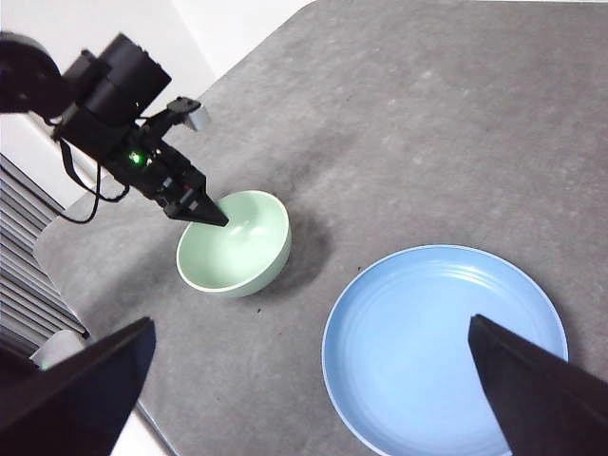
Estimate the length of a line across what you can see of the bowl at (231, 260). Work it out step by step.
True size ≈ 13.7 cm
Edges: (190, 285), (284, 208)
Apparent size = sqrt((284 - 190)^2 + (285 - 208)^2) = 122 px
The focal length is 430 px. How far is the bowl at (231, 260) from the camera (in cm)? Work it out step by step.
Depth = focal length * true size / apparent size = 430 * 13.7 / 122 = 48.3 cm
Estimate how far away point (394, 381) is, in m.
0.375
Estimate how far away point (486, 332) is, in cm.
11.0
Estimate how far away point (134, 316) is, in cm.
54.3
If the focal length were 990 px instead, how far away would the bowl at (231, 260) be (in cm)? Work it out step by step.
Depth = focal length * true size / apparent size = 990 * 13.7 / 122 = 111.2 cm
